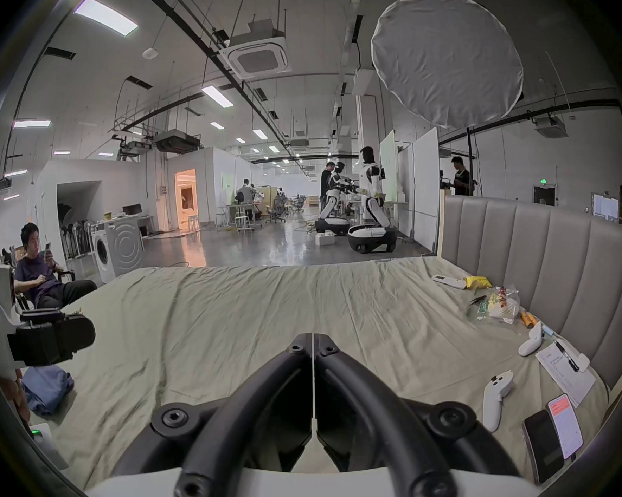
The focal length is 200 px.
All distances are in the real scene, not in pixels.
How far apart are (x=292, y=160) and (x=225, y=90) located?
351.6cm

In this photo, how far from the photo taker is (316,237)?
355.8 centimetres

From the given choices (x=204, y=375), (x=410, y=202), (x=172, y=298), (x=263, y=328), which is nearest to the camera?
(x=204, y=375)

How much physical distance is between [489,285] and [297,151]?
7.68m

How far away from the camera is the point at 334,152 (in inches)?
270.02

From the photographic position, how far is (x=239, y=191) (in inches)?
235.55

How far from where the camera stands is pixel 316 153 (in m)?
7.05

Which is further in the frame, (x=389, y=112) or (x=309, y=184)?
(x=309, y=184)

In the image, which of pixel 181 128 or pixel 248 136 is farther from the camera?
pixel 248 136

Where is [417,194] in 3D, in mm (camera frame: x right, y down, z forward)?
(1801, -926, 2986)

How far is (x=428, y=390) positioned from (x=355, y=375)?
36.4 centimetres

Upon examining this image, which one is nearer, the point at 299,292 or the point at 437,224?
the point at 299,292

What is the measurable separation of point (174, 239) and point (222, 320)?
19.542 ft

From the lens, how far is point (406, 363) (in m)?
0.35

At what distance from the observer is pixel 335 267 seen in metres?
0.98

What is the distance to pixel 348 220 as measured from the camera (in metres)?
4.21

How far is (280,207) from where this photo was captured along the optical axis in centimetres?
667.6

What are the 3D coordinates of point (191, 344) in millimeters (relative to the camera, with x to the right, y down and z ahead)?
(-316, 251, 428)

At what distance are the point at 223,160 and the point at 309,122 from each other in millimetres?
3560

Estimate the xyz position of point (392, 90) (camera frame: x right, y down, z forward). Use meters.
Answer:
(0.480, -0.944, 0.881)

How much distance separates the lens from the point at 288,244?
3.81 m

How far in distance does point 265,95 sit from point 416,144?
18.296 feet

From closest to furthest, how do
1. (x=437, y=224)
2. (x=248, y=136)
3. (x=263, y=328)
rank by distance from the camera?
(x=263, y=328) < (x=437, y=224) < (x=248, y=136)
